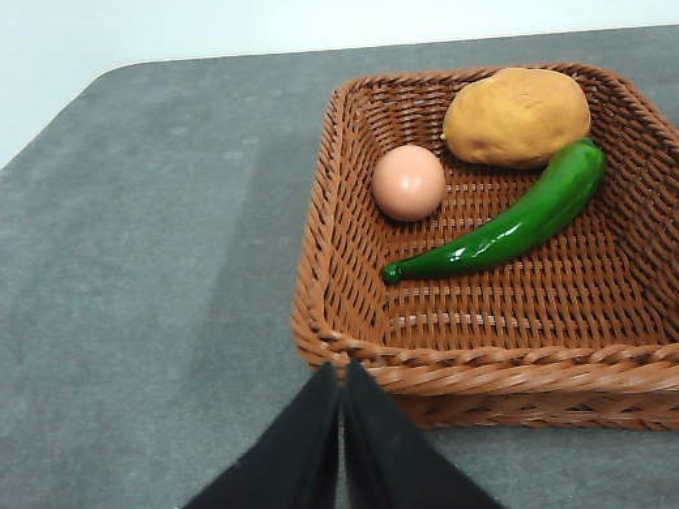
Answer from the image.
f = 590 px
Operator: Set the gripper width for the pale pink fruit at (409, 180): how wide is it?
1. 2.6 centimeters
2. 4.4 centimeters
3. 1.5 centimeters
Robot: 2
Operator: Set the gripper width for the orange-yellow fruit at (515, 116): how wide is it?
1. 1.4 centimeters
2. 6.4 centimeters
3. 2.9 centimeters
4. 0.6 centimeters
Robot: 2
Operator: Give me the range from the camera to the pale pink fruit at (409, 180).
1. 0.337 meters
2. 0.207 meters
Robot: 1
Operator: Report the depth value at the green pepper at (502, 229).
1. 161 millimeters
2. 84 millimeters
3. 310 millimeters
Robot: 3
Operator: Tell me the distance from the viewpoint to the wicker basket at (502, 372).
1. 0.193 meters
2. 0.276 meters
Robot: 1
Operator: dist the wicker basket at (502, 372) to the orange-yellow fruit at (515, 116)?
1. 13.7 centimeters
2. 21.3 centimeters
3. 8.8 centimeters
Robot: 2
